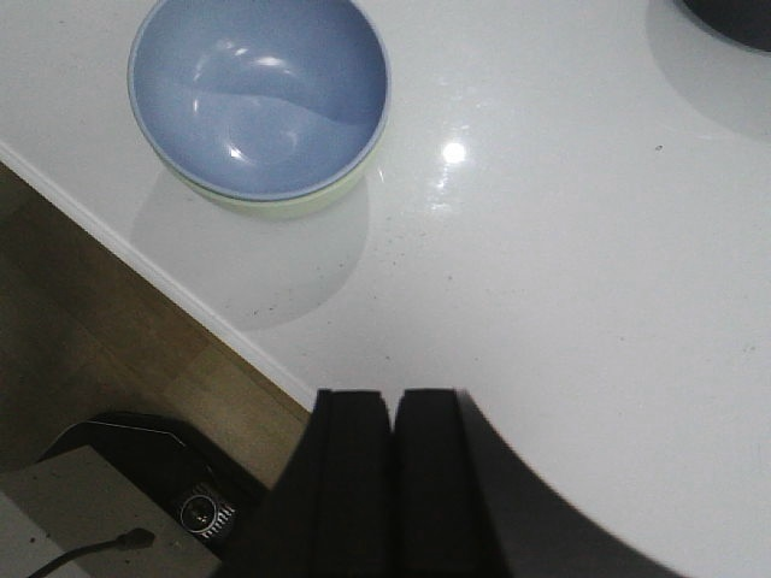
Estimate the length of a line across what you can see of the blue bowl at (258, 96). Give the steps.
Physical size ≈ 13.2 cm
Edge pixels: (130, 101), (386, 101)
Size in the image = 386 - 130 = 256 px
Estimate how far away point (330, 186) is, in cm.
30.7
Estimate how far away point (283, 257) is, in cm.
35.7
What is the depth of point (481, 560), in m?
0.075
